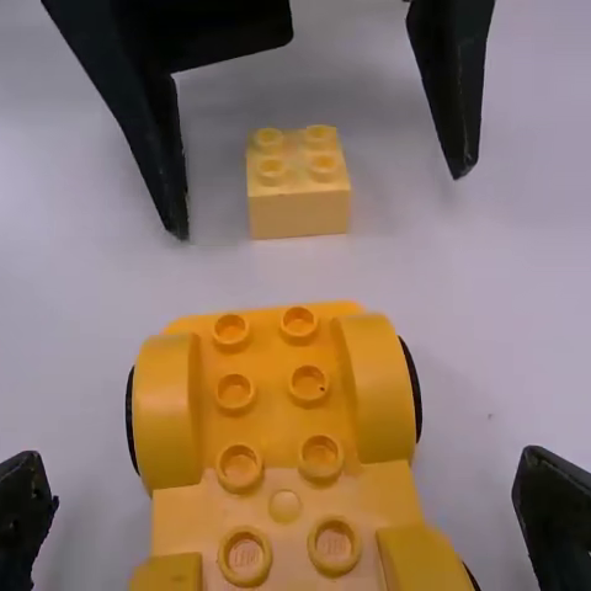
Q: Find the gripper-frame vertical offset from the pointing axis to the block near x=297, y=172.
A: 1.7 inches up
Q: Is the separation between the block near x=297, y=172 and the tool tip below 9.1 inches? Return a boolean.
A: True
